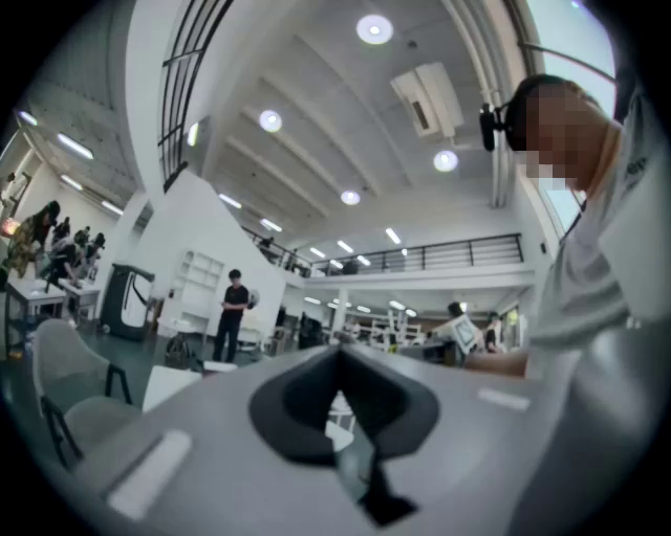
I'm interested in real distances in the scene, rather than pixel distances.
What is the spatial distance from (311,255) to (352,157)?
6.934 meters

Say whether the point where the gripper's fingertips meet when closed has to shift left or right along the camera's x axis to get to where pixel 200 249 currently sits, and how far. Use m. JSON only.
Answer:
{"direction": "left", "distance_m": 3.067}

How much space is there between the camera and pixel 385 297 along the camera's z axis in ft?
21.176

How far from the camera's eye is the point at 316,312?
8.745m

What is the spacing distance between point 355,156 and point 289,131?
2.346m

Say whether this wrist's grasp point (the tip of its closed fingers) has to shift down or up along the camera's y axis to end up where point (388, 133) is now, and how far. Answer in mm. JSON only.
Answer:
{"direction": "up", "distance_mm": 3720}

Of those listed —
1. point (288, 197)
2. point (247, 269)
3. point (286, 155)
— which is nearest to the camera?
point (247, 269)

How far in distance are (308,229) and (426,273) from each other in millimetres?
6532

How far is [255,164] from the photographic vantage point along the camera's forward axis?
17.196 ft

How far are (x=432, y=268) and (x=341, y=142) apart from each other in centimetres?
459.4

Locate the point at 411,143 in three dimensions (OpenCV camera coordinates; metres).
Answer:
(2.142, -3.552, 3.583)

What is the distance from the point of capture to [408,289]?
12.976 ft

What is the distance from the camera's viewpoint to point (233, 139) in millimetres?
4186

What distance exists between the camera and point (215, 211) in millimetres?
3214

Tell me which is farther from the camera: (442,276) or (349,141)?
(349,141)

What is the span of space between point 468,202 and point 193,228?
7.246m

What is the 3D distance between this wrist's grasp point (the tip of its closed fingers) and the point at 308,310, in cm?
870.6

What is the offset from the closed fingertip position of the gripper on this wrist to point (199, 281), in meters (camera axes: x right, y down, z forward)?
(-3.023, 0.246, 2.725)

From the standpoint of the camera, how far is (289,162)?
206.22 inches

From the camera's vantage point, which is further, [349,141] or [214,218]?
[349,141]

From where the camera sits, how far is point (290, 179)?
6.010 m

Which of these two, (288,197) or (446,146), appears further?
(288,197)

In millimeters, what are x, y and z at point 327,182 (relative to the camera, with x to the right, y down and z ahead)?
(-355, -3369, 5792)

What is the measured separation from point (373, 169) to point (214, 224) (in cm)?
515.2

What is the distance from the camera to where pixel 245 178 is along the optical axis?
19.331ft

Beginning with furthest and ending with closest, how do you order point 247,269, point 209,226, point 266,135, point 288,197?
point 288,197
point 266,135
point 247,269
point 209,226

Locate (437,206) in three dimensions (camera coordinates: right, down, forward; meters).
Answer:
(3.187, -1.926, 4.307)
